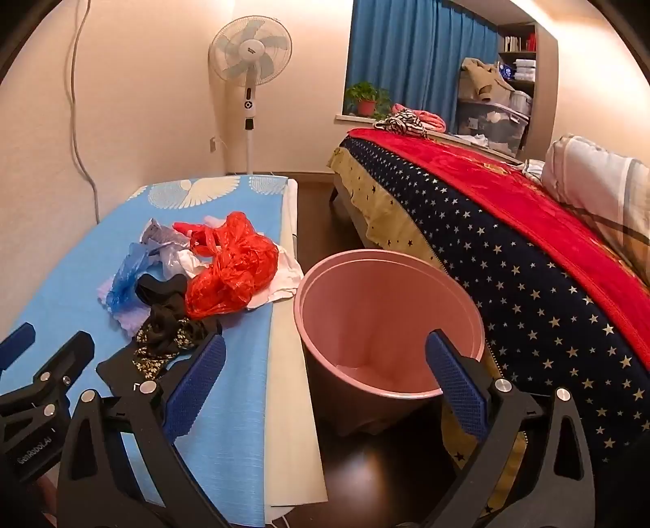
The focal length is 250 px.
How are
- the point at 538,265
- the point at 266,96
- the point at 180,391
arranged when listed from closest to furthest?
1. the point at 180,391
2. the point at 538,265
3. the point at 266,96

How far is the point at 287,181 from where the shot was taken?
1.928 feet

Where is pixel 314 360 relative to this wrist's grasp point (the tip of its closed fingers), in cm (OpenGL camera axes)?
(-1.1, -5.4, -10.3)

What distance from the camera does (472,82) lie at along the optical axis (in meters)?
1.523

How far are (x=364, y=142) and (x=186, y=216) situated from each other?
660 millimetres

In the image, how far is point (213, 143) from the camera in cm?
120.5

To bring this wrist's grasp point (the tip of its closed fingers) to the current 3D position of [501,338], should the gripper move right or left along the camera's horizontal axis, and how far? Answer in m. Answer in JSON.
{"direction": "right", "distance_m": 0.216}

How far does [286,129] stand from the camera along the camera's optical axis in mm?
1435

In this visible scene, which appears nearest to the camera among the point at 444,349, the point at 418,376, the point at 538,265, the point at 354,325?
the point at 444,349

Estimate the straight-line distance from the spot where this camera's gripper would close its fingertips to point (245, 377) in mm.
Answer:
104

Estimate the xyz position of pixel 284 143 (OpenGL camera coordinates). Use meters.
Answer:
(-0.260, 0.814, -1.492)

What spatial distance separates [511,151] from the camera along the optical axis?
5.457 feet

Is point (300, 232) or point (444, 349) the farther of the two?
point (300, 232)

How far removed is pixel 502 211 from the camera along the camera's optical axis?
0.892ft

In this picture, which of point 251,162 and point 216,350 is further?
point 251,162

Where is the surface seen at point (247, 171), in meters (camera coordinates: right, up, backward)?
(-0.464, 0.576, -1.383)

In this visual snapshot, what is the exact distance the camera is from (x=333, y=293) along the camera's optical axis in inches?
15.29

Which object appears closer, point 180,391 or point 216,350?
point 180,391

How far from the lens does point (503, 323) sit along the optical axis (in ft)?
0.793

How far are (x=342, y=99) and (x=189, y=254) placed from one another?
156.5 centimetres

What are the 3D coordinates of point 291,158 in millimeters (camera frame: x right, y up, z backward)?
(-225, 731, -1565)

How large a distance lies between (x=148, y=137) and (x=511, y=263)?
0.929 metres

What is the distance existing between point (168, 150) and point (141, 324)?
2.652 feet

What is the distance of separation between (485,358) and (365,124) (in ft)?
5.439

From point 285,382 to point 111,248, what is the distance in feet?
1.318

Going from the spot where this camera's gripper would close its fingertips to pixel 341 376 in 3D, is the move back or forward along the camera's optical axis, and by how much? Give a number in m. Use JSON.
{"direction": "forward", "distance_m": 0.082}

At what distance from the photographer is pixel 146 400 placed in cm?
5.2
